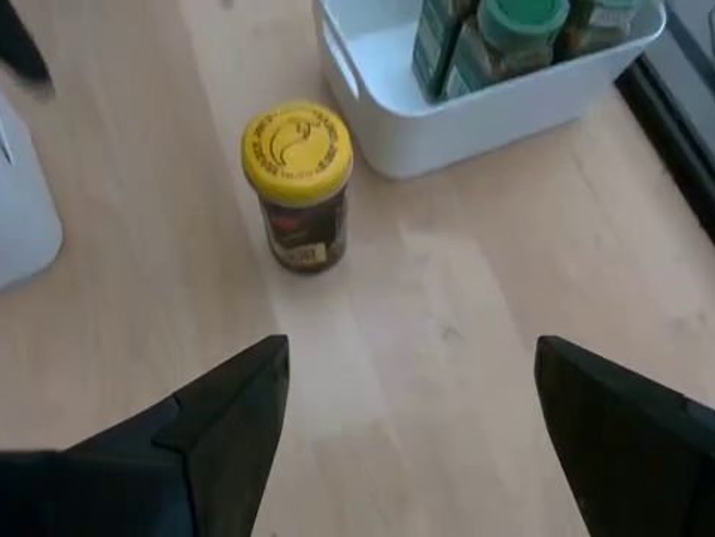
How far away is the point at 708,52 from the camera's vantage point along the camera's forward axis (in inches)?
60.07

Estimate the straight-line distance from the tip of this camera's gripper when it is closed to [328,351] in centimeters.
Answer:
18.4

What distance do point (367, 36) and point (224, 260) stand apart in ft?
0.663

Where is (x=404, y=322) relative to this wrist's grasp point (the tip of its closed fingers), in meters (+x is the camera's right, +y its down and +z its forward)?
(0.016, 0.015, 0.188)

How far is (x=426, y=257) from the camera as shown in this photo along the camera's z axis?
0.312 metres

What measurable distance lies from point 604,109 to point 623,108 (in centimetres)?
1.6

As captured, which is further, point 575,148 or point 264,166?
point 575,148

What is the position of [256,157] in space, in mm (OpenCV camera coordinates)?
(-43, -47, 207)

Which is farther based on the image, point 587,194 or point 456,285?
point 587,194

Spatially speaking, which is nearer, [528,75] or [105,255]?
[528,75]

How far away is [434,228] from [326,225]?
0.102 m

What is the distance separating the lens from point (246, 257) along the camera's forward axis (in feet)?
1.005

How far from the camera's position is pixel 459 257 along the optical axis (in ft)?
1.029

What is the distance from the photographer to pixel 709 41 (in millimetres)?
1544

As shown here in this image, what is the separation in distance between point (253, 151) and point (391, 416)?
16.5 centimetres

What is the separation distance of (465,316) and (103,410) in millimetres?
217

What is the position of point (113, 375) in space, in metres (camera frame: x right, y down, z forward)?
(-0.139, 0.061, 0.278)

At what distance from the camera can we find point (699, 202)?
12.97 inches

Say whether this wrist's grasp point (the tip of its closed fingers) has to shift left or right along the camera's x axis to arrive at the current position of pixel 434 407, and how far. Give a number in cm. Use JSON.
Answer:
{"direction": "right", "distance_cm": 3.2}

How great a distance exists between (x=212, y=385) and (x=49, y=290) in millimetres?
269

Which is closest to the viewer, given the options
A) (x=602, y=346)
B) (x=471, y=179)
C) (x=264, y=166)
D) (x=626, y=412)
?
(x=626, y=412)

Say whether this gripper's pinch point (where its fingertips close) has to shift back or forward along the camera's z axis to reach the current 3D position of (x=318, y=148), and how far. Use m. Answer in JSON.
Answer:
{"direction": "forward", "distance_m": 0.101}

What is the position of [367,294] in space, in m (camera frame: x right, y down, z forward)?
(0.006, 0.016, 0.302)

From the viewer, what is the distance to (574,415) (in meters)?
0.087

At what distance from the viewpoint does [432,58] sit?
31.6cm

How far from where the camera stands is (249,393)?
79 mm

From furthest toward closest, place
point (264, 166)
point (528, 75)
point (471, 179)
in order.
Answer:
point (471, 179), point (528, 75), point (264, 166)
